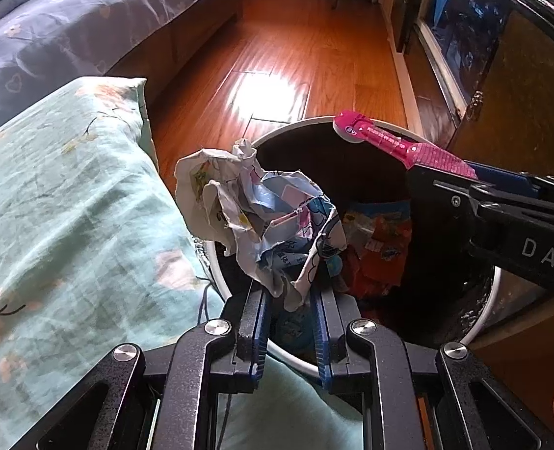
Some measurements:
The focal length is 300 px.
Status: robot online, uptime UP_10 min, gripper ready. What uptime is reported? UP_10 min
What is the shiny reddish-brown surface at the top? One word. Floor
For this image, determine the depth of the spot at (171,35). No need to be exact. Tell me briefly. It's about 84 cm away.
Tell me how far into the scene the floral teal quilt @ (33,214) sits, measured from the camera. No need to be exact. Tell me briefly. 17 cm, roughly.
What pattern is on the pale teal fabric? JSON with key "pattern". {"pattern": "floral"}
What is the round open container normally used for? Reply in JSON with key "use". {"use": "holding trash"}
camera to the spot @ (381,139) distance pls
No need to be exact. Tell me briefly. Somewhere near 16 cm.
